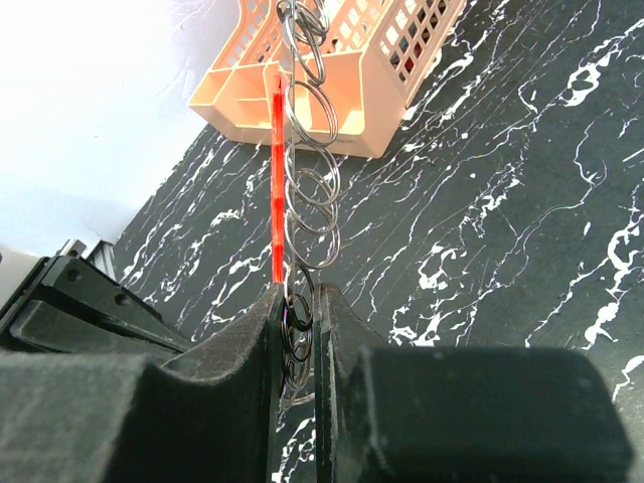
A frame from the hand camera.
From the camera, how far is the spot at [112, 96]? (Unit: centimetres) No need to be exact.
Maybe 66 cm.

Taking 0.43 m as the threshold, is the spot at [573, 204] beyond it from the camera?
Nope.

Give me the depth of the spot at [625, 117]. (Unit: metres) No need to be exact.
Approximately 0.29 m.

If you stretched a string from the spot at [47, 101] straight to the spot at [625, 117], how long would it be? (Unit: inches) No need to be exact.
Looks like 30 in.

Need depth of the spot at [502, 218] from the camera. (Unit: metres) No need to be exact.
Depth: 0.31 m.

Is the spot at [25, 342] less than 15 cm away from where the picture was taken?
Nope.

